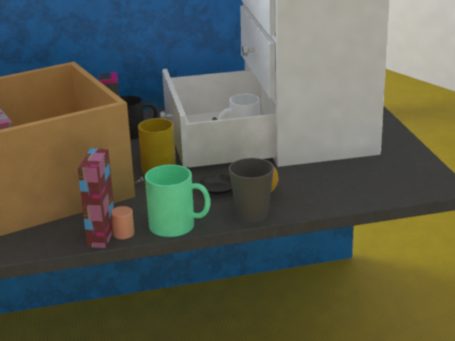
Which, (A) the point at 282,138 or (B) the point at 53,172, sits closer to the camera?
(B) the point at 53,172

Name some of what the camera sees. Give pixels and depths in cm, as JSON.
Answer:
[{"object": "cylinder", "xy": [122, 222], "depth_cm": 168.3}, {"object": "box", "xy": [97, 197], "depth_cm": 162.3}]

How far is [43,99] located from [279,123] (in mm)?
544

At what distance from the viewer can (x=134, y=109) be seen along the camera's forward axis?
6.848 feet

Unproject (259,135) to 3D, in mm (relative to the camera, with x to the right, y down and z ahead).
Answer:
(72, -80, 1945)

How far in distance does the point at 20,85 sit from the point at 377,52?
2.627 feet

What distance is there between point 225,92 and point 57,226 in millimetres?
645

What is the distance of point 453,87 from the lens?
12.878ft

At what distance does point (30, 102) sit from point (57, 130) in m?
0.293

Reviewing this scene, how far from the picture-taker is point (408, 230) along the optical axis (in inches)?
112.40

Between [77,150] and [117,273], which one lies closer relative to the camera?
[77,150]

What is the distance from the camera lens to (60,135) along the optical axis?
1.709 meters

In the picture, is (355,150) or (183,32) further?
(183,32)

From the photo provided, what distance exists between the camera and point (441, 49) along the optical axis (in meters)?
3.911

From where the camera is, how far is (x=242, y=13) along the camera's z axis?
6.902 ft

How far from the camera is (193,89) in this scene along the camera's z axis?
2177 mm

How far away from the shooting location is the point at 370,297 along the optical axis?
2.527 m

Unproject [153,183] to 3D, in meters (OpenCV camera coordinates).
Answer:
(-0.149, 0.027, 1.733)
